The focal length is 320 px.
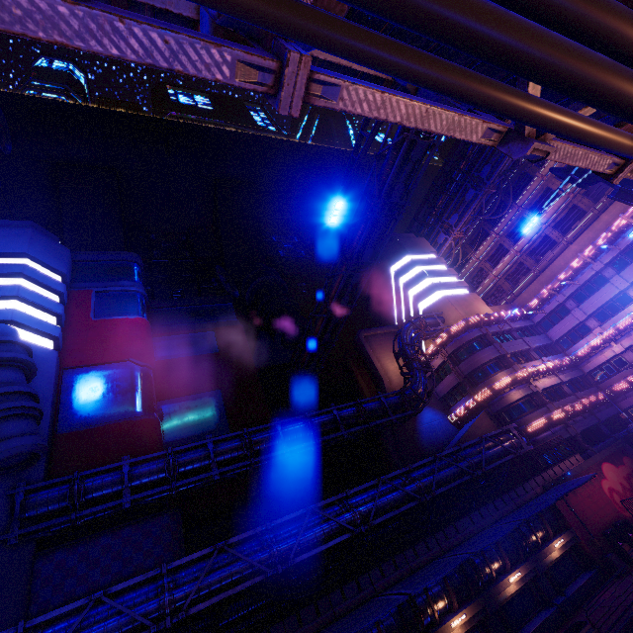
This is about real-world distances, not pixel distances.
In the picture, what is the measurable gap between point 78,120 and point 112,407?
176 ft

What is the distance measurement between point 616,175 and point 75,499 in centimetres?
2567

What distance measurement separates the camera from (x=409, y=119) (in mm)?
2676

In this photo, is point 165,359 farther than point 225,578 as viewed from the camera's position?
Yes

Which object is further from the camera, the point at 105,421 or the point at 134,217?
the point at 134,217

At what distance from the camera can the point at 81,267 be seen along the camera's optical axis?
105 ft

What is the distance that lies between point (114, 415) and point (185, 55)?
27386 mm

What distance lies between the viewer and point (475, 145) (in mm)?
47375

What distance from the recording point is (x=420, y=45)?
256 centimetres

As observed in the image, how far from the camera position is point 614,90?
3.65 feet

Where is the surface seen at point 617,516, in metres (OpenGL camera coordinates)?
(23.60, -15.69, -24.80)

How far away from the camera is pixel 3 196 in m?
52.0

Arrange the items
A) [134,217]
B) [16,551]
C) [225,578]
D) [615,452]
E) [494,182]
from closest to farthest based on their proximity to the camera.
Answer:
[225,578], [16,551], [615,452], [494,182], [134,217]

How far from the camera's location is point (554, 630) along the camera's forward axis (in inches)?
730

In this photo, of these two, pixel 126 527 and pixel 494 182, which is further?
pixel 494 182

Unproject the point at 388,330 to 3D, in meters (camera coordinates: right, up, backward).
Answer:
(10.29, -2.06, -45.44)

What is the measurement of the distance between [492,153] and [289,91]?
55545 mm

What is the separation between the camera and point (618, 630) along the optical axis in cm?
1599

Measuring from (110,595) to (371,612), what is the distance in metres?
12.0

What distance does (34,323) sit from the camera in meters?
24.0

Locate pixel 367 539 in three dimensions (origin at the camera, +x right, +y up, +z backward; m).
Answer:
(3.05, -13.37, -18.97)

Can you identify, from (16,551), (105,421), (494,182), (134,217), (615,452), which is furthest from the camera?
(134,217)

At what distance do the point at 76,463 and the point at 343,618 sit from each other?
18536 mm
